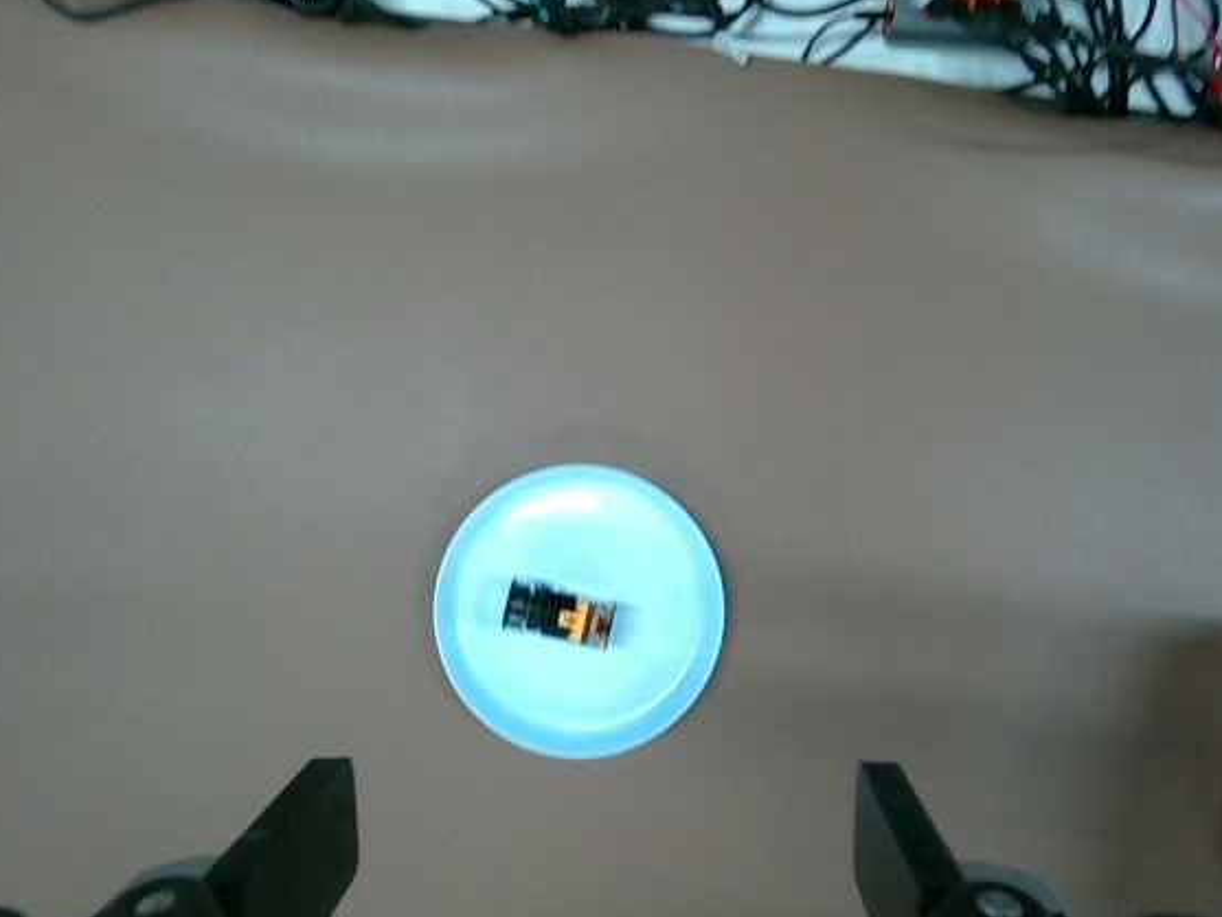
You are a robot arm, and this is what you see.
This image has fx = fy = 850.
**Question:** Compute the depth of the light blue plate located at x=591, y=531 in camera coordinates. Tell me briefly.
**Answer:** The depth is 55.7 centimeters.

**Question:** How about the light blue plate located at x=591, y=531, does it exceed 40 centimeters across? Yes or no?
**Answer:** No

